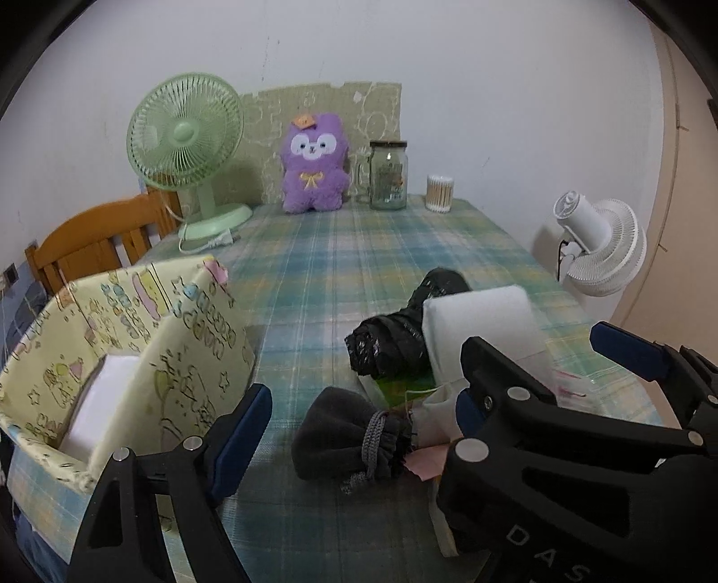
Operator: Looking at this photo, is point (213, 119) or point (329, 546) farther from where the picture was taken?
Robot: Probably point (213, 119).
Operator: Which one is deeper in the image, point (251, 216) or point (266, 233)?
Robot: Farther: point (251, 216)
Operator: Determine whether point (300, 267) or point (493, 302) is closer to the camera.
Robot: Point (493, 302) is nearer the lens.
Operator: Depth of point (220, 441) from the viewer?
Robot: Its depth is about 0.07m.
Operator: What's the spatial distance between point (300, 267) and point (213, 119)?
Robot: Roughly 0.31m in a straight line.
